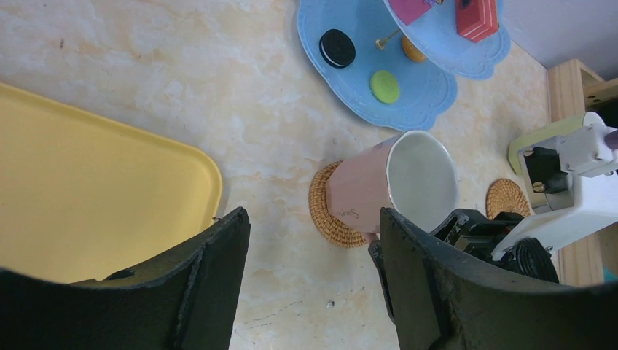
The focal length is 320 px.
Question: Trimming the image upward from its lower edge, which of the flat green disc or the pink cup is the last to be trimmed off?
Answer: the flat green disc

Question: In a depth image where larger numbers mean farther from the camera, which would have the smaller value, the pink cup or the flat green disc?
Answer: the pink cup

Question: Using top-left origin pixel coordinates, which of the pink cup or the black sandwich cookie has the minimum vertical coordinate?
Answer: the black sandwich cookie

